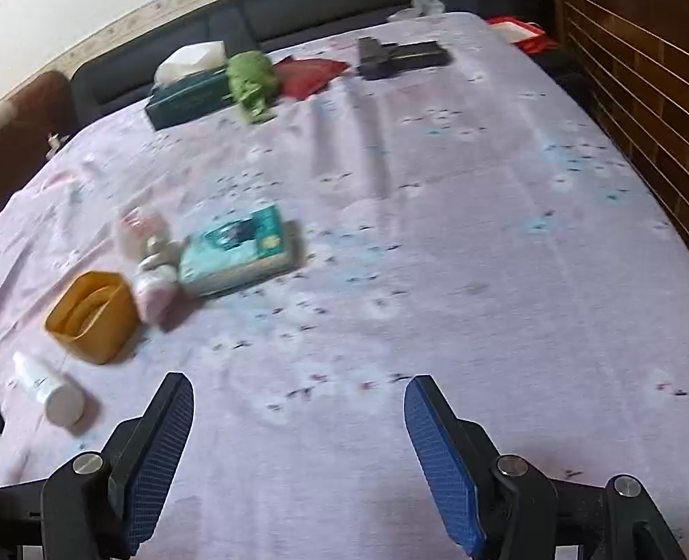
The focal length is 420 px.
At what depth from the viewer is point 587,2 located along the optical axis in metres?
0.738

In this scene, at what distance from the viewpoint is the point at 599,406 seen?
155mm

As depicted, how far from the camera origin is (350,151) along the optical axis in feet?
1.168

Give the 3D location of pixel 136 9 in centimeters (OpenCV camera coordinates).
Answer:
(-94.2, -128.7, 149.0)

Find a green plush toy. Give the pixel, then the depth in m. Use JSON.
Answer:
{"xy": [251, 76], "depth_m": 0.486}

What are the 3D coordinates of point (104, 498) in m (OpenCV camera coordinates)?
(-0.044, 0.042, 0.062)

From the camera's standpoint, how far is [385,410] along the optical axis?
0.611ft

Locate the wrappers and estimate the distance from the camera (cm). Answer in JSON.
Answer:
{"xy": [151, 250], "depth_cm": 27.2}

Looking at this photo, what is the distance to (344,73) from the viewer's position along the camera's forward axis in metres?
0.505

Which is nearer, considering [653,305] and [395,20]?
[653,305]

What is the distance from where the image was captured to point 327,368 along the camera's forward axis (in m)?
0.211

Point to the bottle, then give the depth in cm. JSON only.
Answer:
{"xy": [50, 387], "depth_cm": 20.6}

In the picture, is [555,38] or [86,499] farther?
[555,38]

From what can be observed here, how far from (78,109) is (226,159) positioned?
179.3cm

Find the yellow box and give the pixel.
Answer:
[94,315]

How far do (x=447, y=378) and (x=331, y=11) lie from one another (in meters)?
1.533

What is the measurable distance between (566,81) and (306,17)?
37.71 inches

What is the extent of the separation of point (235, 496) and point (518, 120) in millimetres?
351

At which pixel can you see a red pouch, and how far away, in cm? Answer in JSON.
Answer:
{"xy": [308, 71], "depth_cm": 50.7}

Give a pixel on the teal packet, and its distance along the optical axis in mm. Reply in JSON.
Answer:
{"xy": [236, 248], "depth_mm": 268}

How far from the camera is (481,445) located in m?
0.084

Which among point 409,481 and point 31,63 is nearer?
point 409,481

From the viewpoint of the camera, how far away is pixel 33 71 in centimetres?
165.8
